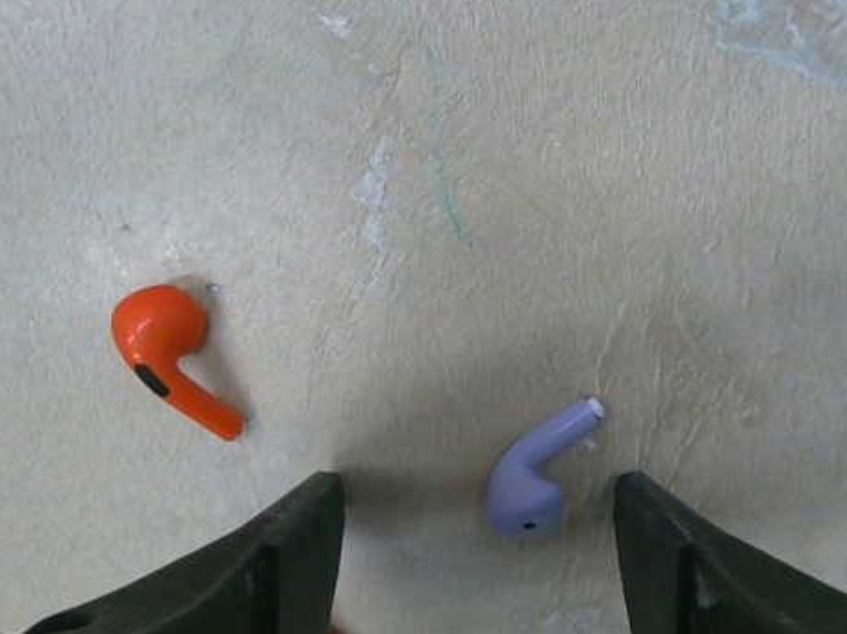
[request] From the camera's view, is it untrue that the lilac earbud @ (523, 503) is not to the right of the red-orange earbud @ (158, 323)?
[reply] yes
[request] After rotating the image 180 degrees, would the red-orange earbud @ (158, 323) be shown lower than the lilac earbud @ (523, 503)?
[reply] yes
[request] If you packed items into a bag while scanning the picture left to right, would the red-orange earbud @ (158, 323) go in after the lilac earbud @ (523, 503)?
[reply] no
